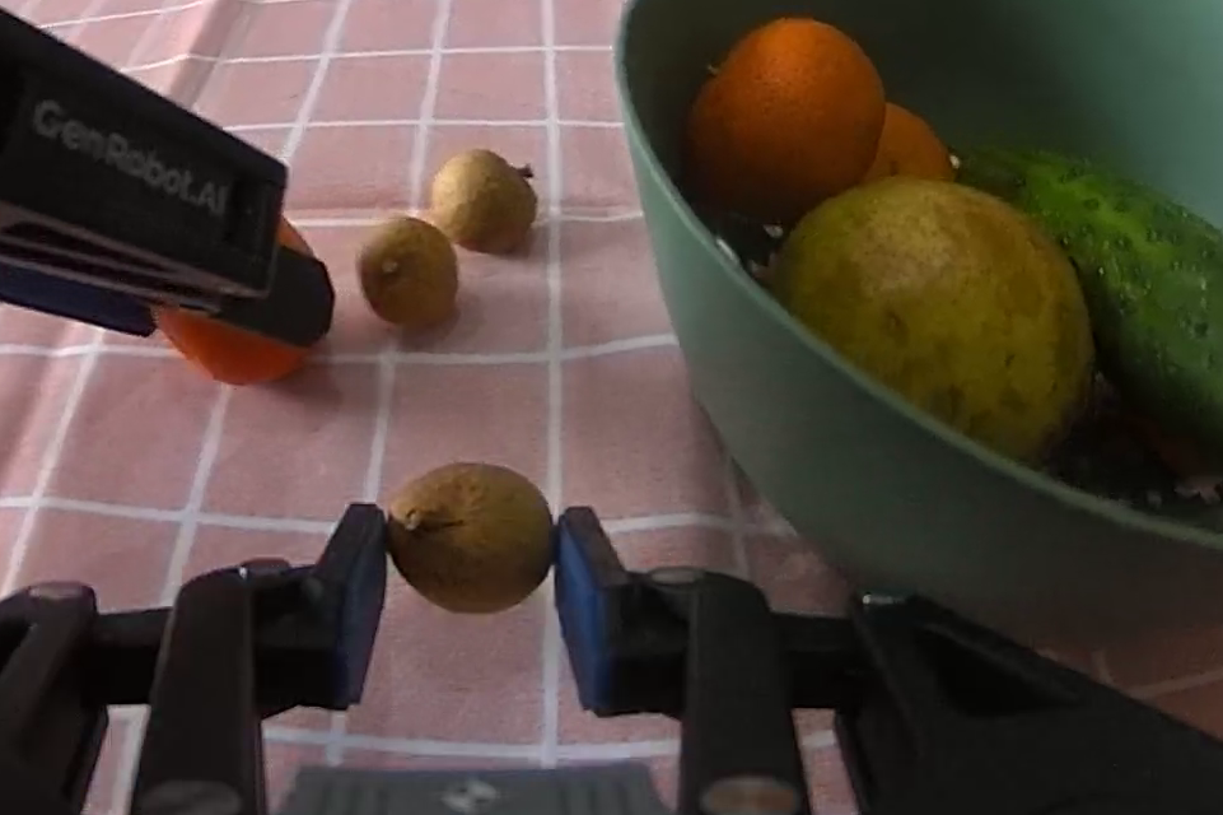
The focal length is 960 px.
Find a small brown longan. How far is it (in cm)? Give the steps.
Location: (472, 538)
Endpoints: (468, 461), (468, 614)
Size in the image = 614 - 461 = 153 px
Real size ≈ 2.2 cm
Distance from the camera = focal length · real size / size in the image = 960 · 2.2 / 153 = 13.8 cm
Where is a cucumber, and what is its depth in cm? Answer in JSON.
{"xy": [1202, 312], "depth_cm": 12.6}
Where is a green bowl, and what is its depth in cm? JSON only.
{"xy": [743, 389], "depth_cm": 13.7}
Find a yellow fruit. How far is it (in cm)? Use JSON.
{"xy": [934, 318], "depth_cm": 14.5}
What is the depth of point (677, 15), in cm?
18.8
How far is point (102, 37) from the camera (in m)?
0.348
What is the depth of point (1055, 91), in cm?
22.5
